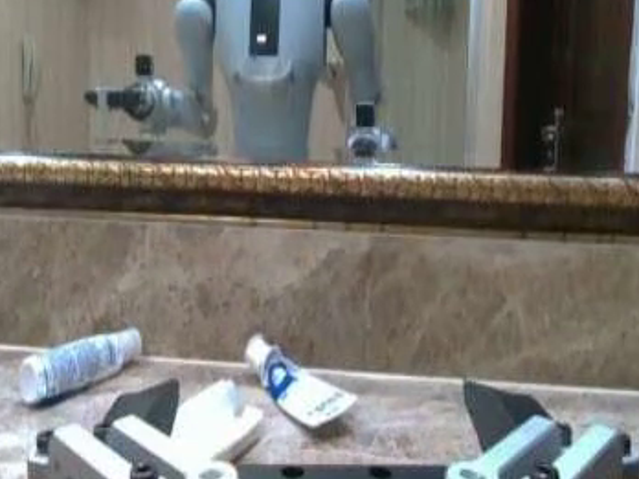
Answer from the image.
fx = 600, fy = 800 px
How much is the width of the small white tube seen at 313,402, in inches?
1.8 inches
